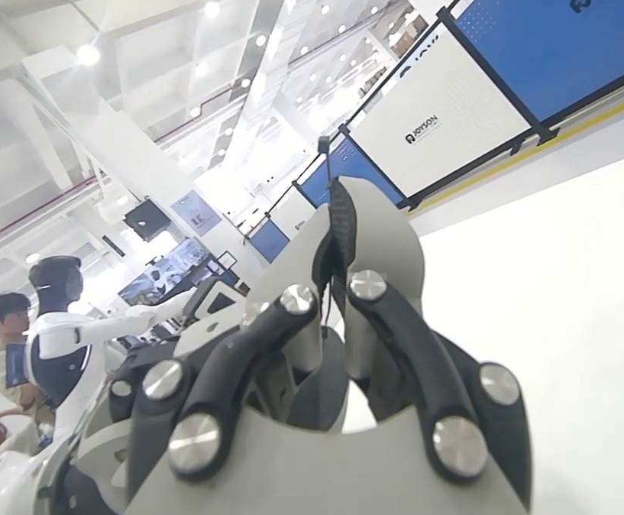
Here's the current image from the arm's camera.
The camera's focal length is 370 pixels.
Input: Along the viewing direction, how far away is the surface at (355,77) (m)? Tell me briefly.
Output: In camera coordinates, the surface at (355,77) has a depth of 7.845m.
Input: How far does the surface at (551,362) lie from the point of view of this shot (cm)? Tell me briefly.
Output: The surface at (551,362) has a depth from the camera of 27.6cm.
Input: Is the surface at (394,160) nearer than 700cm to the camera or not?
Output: Yes.
